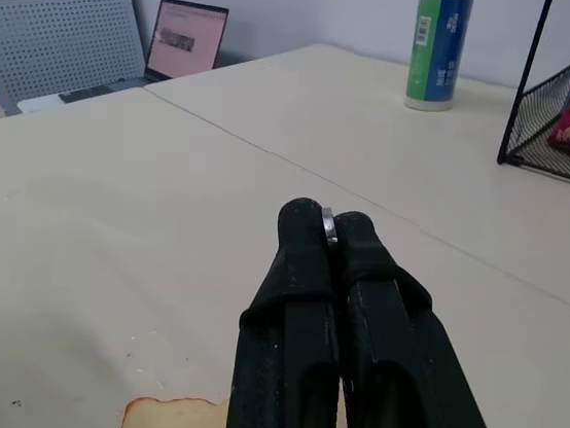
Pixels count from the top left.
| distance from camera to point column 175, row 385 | 20.9 cm |
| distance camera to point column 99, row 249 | 30.2 cm |
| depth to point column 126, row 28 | 135.6 cm |
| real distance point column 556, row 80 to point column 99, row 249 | 47.0 cm |
